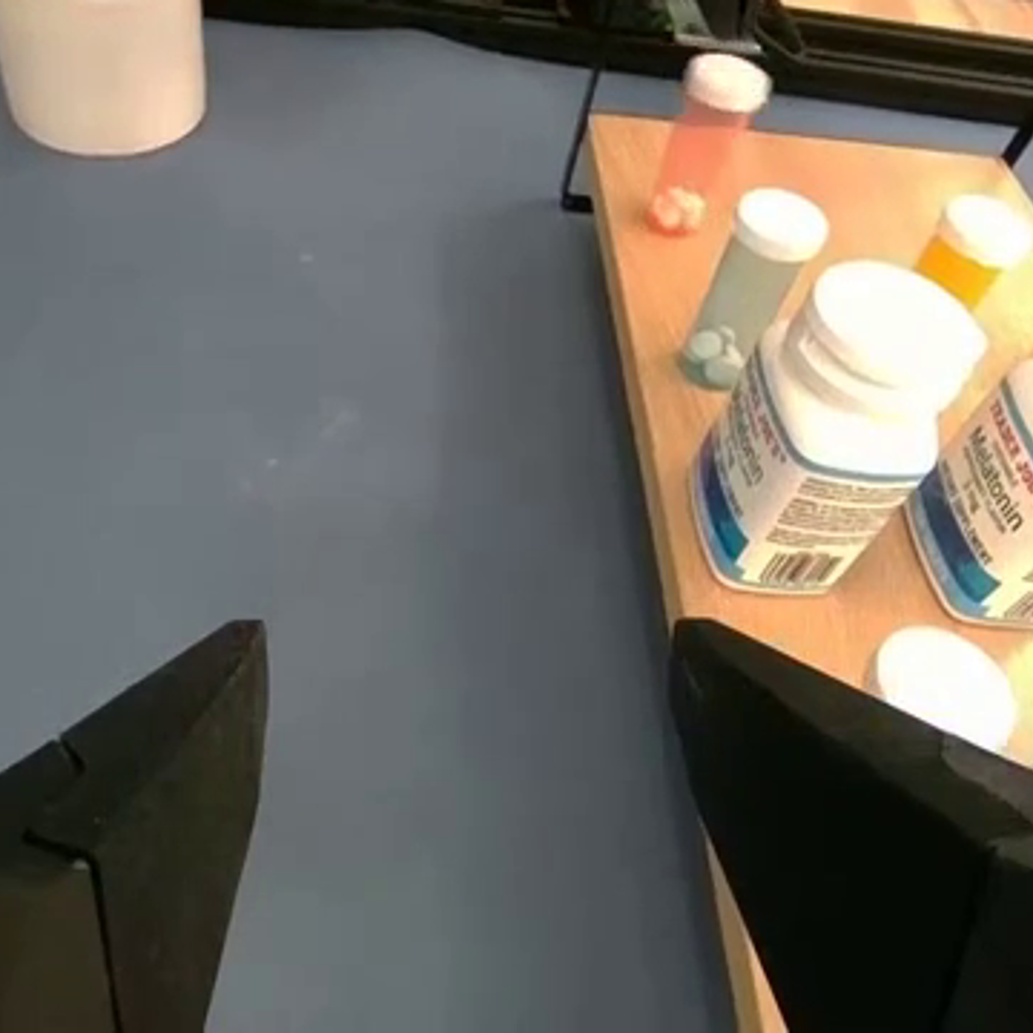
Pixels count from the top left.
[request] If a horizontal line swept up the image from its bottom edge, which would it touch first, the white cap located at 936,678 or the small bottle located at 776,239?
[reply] the white cap
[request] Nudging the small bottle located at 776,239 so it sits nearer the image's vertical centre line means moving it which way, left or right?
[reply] left
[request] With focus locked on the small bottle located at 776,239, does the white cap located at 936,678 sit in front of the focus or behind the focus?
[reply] in front of the focus
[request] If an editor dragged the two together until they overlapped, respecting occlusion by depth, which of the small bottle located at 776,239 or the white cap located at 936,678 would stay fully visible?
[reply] the white cap
